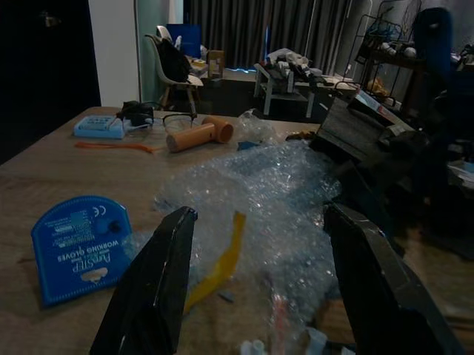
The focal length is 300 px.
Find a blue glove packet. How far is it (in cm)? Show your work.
Position in the image: (81, 247)
Edges: (76, 197), (90, 292)
Apparent size = sqrt((90 - 76)^2 + (292 - 197)^2) = 96 px
Actual size ≈ 7.9 cm
Depth = focal length * actual size / apparent size = 300 * 7.9 / 96 = 24.7 cm
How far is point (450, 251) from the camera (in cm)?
32.0
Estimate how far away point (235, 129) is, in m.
0.534
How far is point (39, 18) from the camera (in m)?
0.986
